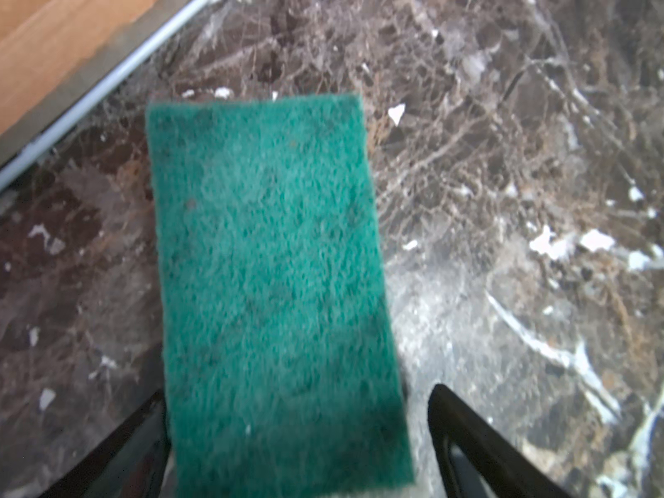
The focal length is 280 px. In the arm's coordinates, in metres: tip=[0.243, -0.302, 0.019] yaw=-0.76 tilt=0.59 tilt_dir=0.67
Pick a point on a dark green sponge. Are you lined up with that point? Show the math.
Dark green sponge: at (288, 421)
Going straight down, the gripper lands at: (298, 402)
Error right in the picture ~ -0.004 m
Error up in the picture ~ 0.000 m
Picture right, in the arm's axes = (cos(yaw), sin(yaw)) = (cos(-0.76), sin(-0.76)) = (0.725, -0.689)
Picture up, in the arm's axes = (-sin(yaw), cos(yaw)) = (0.689, 0.725)
Move = error right * picture right + error up * picture up = -0.004 * (0.725, -0.689) + 0.000 * (0.689, 0.725) = (-0.003, 0.003) m
New position = tip + move = (0.243, -0.302) + (-0.003, 0.003) = (0.240, -0.299) m
Length of the move = sqrt((-0.003)**2 + 0.003**2) = 0.004 m
Lined up (within 0.02 m)? 0.004 < 0.02, so yes
